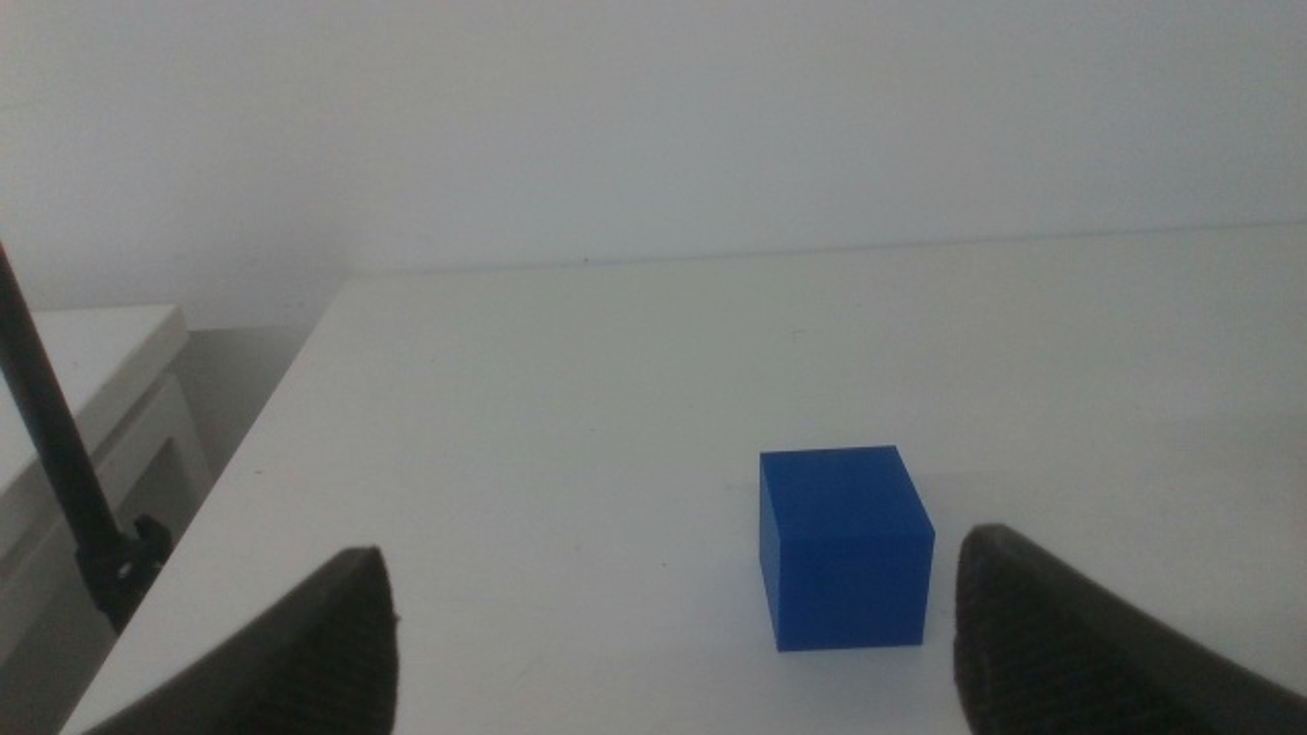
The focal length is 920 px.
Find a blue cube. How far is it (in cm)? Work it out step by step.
Position in the image: (846, 531)
Edges: (843, 451), (852, 646)
Apparent size = sqrt((852 - 843)**2 + (646 - 451)**2) = 195 px
Actual size ~ 6.7 cm
Depth = focal length * actual size / apparent size = 920 * 6.7 / 195 = 31.6 cm
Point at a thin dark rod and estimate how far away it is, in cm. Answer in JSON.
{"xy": [29, 374], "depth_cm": 38.9}
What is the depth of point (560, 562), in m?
0.369
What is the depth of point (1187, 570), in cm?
34.5
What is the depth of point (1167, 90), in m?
0.587
